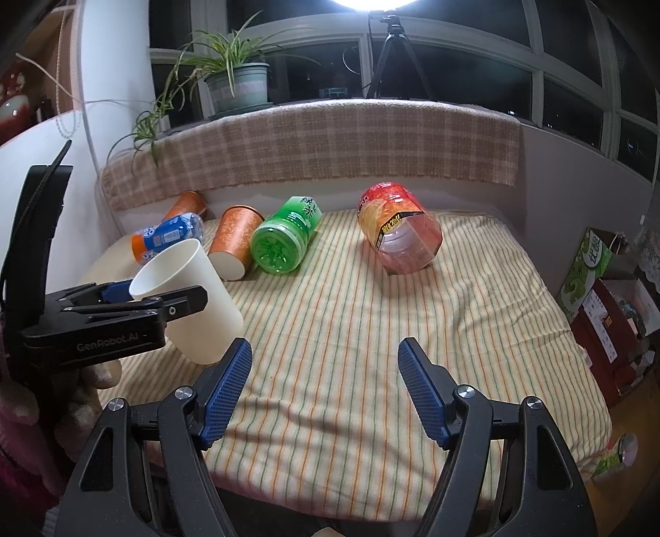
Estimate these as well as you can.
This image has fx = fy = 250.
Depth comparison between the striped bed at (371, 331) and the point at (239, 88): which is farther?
point at (239, 88)
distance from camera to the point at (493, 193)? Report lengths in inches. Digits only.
15.0
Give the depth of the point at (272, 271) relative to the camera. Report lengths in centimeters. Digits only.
30.3
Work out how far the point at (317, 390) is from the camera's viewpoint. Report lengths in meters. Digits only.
0.184
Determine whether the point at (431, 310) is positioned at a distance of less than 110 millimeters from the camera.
No.
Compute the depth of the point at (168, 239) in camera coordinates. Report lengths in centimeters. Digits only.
33.1
